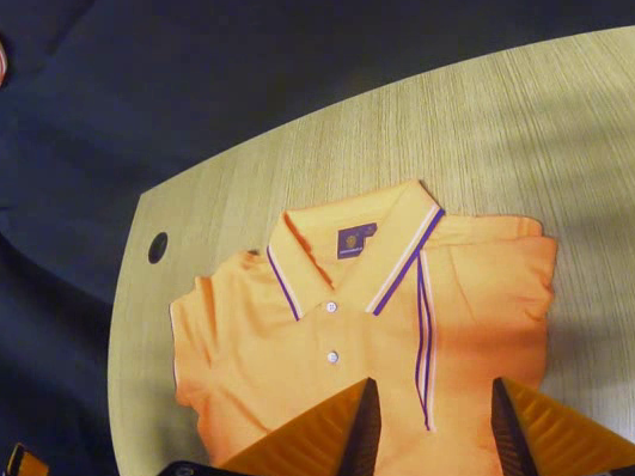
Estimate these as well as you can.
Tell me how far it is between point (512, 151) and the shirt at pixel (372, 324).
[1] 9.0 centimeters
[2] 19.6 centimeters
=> 2
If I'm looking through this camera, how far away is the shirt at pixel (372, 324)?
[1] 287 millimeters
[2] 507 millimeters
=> 1
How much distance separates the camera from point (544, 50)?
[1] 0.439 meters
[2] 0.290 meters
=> 2
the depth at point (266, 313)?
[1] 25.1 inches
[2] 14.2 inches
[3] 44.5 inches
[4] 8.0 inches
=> 2
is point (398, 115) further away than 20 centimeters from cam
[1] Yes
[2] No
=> 1
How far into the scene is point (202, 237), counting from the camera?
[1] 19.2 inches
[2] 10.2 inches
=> 1
